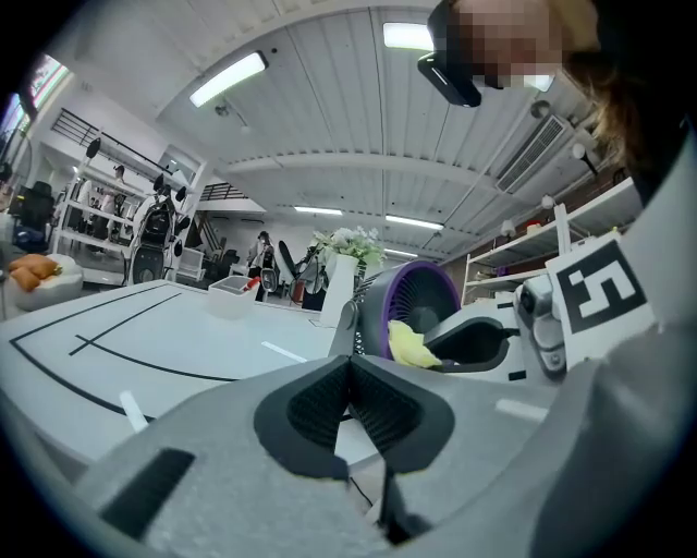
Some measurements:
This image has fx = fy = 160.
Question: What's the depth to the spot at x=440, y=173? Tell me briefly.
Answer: Approximately 1.99 meters.

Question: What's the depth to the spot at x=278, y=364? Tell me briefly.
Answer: Approximately 0.23 meters.

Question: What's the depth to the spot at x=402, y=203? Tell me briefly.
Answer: Approximately 3.42 meters.

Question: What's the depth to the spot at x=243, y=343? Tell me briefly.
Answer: Approximately 0.26 meters.

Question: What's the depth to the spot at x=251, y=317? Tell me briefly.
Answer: Approximately 0.40 meters.

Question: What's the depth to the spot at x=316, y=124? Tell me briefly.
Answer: Approximately 1.82 meters.

